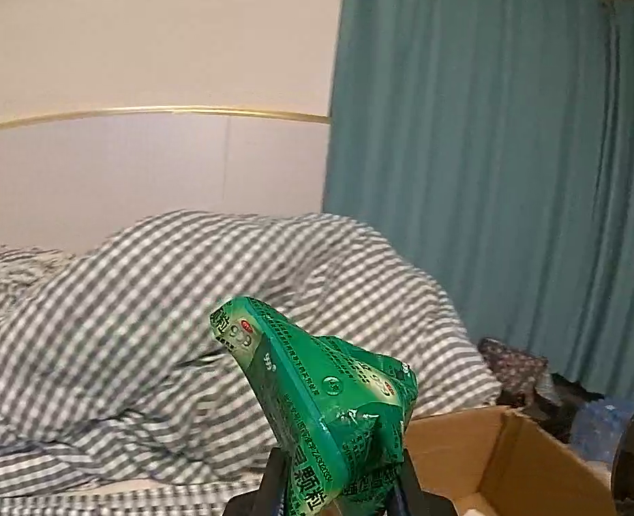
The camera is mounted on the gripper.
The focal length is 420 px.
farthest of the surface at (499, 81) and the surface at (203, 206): surface at (499, 81)
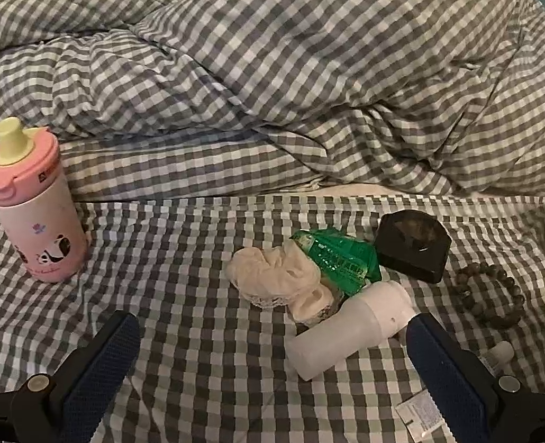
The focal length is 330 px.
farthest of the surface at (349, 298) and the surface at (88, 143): surface at (88, 143)
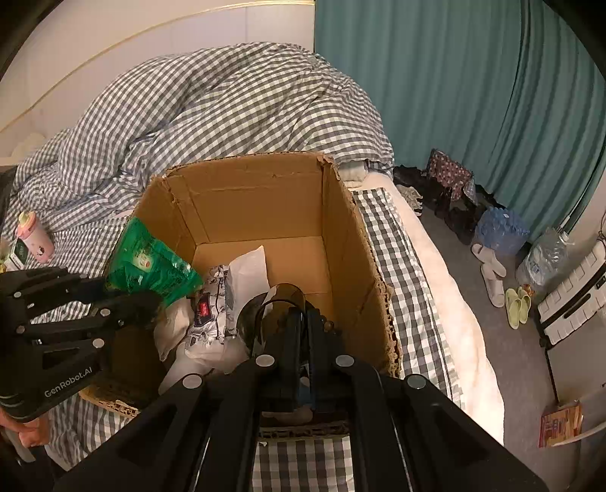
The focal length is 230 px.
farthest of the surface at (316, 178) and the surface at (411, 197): surface at (411, 197)
